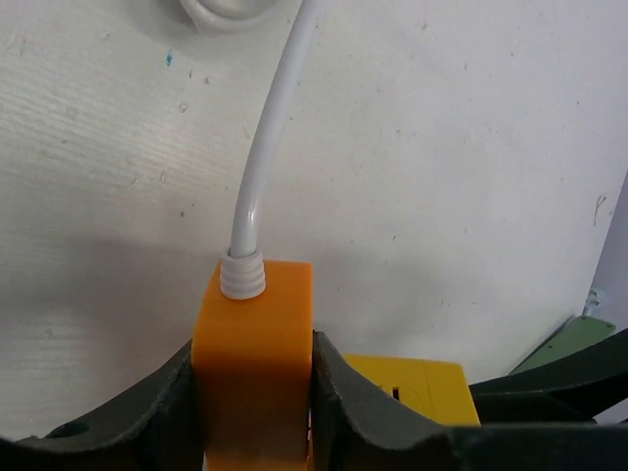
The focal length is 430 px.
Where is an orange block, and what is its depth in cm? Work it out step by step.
Location: (256, 323)
Edges: (198, 393), (309, 393)
Apparent span = 309 - 198 = 111 px
Actual span ≈ 2.9 cm
Distance = focal length * actual span / apparent span = 430 * 2.9 / 111 = 11.2 cm
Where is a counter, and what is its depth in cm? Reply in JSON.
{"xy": [59, 164], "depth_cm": 15.4}
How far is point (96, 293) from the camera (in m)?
0.174
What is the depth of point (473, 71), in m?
0.315
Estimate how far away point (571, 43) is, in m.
0.415
